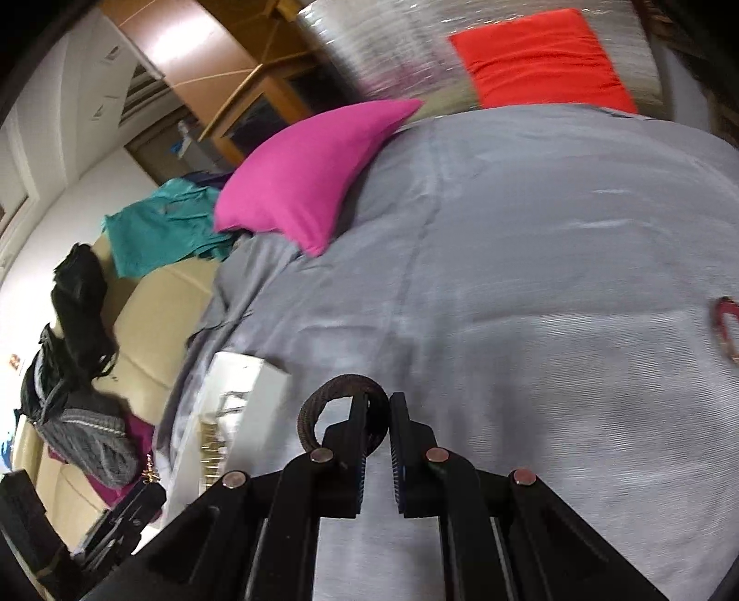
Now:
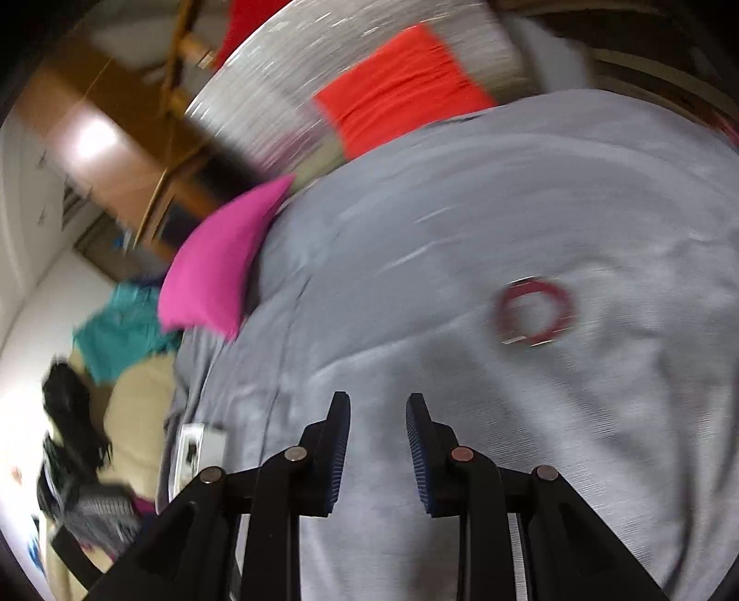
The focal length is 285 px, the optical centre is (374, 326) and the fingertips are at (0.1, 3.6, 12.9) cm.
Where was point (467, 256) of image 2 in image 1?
[672, 250]
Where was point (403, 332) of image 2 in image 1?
[612, 307]
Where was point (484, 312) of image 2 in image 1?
[702, 316]
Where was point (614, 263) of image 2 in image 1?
out of view
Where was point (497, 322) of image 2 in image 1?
[717, 332]
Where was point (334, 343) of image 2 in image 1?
[497, 294]
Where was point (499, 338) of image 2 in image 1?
[723, 348]
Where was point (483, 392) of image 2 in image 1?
[694, 402]
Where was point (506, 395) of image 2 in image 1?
[723, 410]
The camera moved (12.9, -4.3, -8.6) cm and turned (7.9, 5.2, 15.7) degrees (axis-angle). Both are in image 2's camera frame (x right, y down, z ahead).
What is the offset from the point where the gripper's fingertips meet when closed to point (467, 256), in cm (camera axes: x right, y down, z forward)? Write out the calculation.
Match in image 1: (672, 250)
Lens distortion: too large to triangulate
Depth ~ 26.2 cm
Right of the camera ~ 9.0 cm
Down from the camera ~ -6.8 cm
Offset = (right, down, depth) - fingertips = (9.0, -6.8, 26.2) - (0.1, 3.6, 12.9) = (8.9, -10.4, 13.3) cm
Would closing now pinch that exact spot? no
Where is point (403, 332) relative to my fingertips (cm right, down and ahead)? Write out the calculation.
Match in image 1: (612, 307)
Lens distortion: too large to triangulate
Depth ~ 26.6 cm
Right of the camera = (x - centre x) * depth / focal length = (403 - 374) * 26.6 / 285 = 2.7 cm
Down from the camera = (y - centre y) * depth / focal length = (332 - 326) * 26.6 / 285 = 0.6 cm
Offset = (right, down, depth) - fingertips = (2.7, 0.6, 26.6) - (0.1, 3.6, 12.9) = (2.6, -3.0, 13.7) cm
Would closing now pinch that exact spot? no
